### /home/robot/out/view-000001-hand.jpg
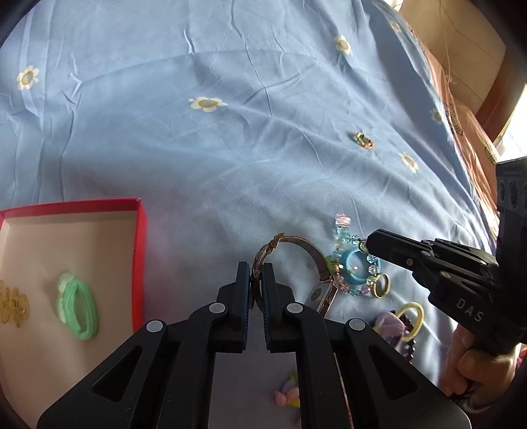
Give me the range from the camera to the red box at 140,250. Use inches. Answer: 5
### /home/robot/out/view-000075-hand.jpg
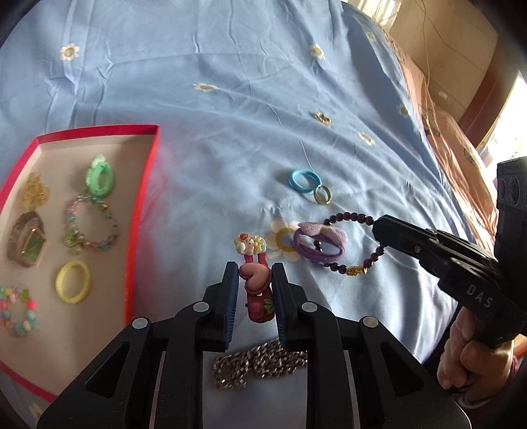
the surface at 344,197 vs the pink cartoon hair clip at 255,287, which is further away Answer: surface at 344,197
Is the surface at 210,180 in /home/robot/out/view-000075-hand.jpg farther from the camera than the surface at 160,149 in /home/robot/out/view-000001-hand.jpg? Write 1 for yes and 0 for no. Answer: 1
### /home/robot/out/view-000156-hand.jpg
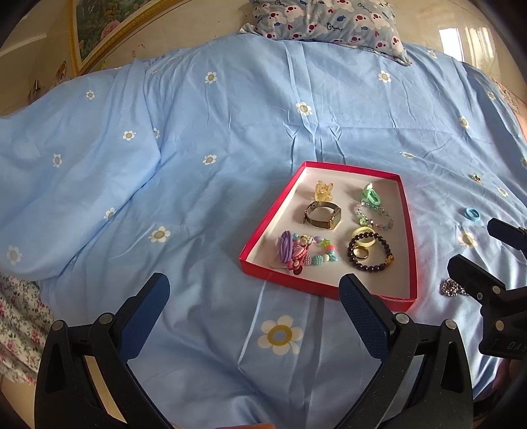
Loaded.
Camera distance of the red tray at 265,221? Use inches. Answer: 11
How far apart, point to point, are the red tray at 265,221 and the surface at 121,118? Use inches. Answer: 28
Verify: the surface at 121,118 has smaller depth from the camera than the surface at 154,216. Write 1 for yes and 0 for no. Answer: 0
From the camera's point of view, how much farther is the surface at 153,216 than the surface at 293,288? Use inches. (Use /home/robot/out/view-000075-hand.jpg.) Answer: 3
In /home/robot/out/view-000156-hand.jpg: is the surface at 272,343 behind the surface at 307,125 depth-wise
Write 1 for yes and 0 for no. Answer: 0
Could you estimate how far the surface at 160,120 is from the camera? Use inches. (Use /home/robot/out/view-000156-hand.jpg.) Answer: 26
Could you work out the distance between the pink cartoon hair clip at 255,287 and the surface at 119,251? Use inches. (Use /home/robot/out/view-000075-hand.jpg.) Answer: 5
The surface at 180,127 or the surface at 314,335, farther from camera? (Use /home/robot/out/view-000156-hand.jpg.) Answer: surface at 180,127
